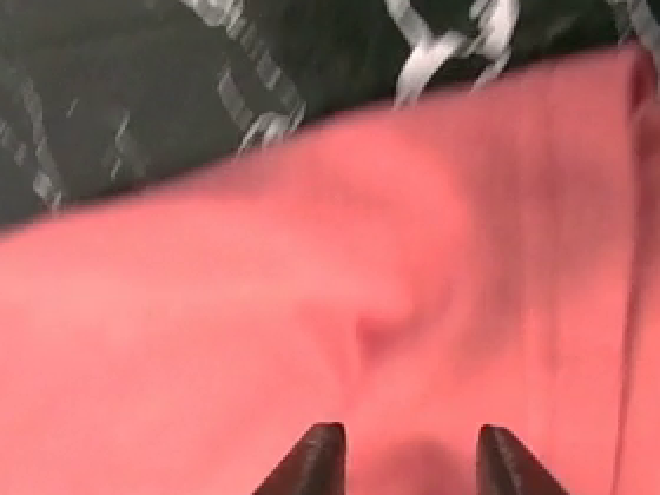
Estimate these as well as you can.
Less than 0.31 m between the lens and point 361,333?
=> Yes.
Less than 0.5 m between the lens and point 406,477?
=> Yes.
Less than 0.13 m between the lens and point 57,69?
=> No.
